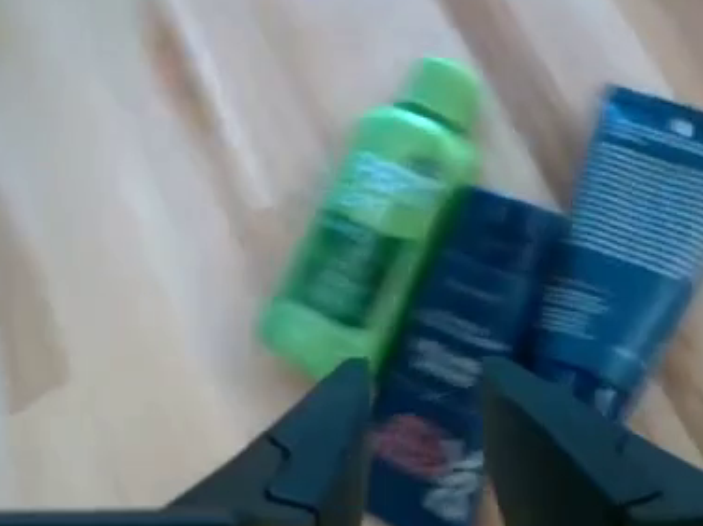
[INFO] the green bottle at [332, 314] grasp width: 3 cm
[INFO] the green bottle at [332, 314] length: 10 cm
[INFO] the green bottle at [332, 314] depth: 17 cm
